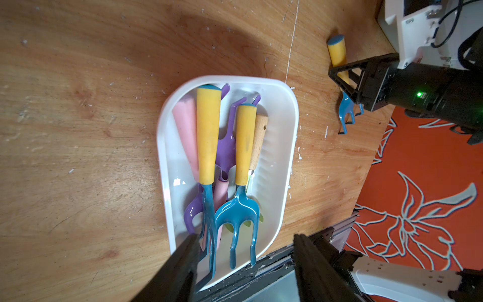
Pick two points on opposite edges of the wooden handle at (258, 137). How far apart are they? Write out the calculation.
Real size ≈ 7.8 cm
Endpoints: (254, 169), (262, 115)
Apparent size = sqrt((262 - 254)^2 + (169 - 115)^2) = 55 px
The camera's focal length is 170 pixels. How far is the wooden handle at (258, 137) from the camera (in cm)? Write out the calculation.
Depth = focal length * real size / apparent size = 170 * 7.8 / 55 = 24.1 cm
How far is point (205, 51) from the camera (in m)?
0.19
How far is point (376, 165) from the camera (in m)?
0.68
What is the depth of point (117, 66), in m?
0.15
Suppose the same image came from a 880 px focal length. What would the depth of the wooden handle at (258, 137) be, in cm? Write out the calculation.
Depth = focal length * real size / apparent size = 880 * 7.8 / 55 = 124.8 cm
